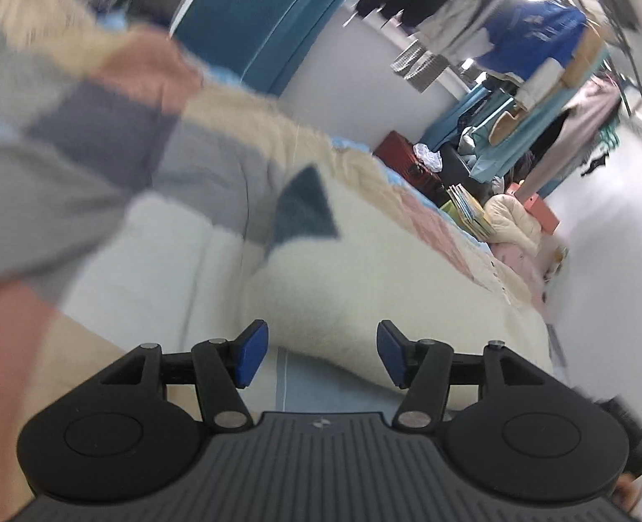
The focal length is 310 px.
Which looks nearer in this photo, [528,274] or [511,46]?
[511,46]

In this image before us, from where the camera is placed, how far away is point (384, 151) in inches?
80.85

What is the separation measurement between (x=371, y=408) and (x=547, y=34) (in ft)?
4.866

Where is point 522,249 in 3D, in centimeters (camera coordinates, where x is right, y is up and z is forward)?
(110.3, 6.1, 146.1)

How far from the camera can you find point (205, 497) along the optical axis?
38mm

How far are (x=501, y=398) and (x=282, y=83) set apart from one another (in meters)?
2.039

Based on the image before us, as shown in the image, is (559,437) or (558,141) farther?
(558,141)

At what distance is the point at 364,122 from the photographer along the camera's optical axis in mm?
2035

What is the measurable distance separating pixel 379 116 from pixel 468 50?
0.943 m

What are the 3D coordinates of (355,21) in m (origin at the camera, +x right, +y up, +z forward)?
(0.209, 1.462, 1.501)

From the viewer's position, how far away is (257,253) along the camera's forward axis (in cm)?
26.7

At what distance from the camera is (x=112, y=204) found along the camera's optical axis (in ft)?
0.630

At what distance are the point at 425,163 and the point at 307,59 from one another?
3.240 feet

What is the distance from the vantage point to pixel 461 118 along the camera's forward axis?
50.65 inches

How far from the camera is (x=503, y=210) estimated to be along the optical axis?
61.44 inches

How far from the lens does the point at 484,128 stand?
1.287 meters

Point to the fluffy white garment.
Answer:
(365, 284)

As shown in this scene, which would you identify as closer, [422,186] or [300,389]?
[300,389]
